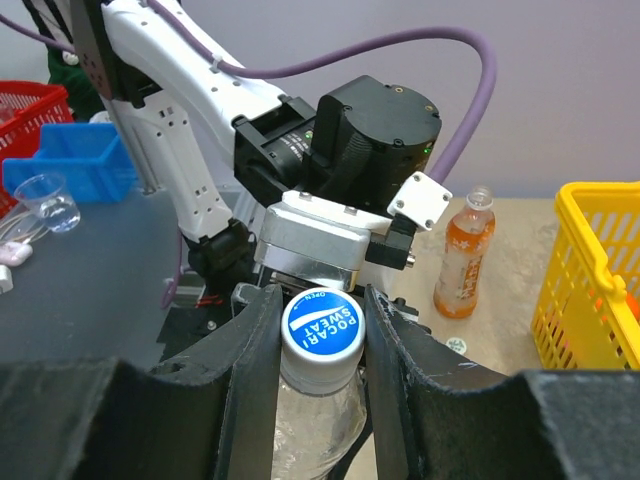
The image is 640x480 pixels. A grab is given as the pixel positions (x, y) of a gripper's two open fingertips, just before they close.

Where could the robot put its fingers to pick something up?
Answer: [[445, 217], [510, 220]]

